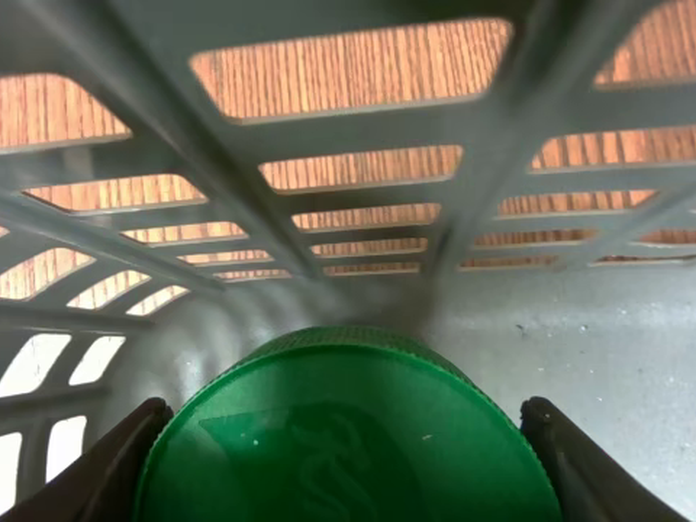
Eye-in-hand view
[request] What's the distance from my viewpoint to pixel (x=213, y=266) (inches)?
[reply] 4.7 inches
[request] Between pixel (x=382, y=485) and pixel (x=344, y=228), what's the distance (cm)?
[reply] 4.7 centimetres
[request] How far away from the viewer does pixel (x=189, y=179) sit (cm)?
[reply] 6.4 centimetres
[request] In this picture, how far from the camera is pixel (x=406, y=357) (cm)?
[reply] 7.1 centimetres
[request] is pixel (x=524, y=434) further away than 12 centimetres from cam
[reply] no
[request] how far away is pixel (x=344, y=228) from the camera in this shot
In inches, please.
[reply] 3.7 inches
